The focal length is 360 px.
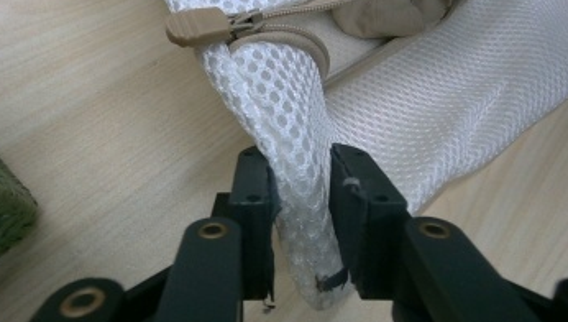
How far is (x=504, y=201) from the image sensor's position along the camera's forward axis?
161mm

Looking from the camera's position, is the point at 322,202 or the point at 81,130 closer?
the point at 322,202

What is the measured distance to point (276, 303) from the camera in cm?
12.3

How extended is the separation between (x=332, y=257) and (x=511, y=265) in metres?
0.10

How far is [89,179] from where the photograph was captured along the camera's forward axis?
0.12 meters

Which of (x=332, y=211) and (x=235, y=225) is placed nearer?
(x=235, y=225)

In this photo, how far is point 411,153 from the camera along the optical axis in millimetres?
142

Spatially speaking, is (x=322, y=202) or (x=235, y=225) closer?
(x=235, y=225)

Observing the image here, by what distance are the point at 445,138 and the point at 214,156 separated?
0.315ft

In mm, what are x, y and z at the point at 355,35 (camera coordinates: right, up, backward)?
(33, 58, -163)

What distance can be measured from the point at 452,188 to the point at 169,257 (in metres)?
0.12

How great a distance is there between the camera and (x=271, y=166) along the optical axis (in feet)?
0.28

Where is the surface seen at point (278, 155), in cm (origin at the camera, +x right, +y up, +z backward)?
(-0.1, 0.1, -8.6)

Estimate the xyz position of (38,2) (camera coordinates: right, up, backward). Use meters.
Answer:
(-0.108, 0.069, -0.148)

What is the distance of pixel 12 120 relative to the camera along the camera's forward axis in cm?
12.7

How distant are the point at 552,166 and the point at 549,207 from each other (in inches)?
0.90

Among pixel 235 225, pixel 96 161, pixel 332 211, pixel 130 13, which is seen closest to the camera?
pixel 235 225

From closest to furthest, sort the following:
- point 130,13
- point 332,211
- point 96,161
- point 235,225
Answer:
point 235,225, point 332,211, point 96,161, point 130,13

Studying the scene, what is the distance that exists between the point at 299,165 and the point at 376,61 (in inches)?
3.78

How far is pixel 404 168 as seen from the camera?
139mm

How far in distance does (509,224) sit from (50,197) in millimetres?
182

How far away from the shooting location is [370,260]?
0.235 ft

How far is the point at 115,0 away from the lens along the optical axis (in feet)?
0.52
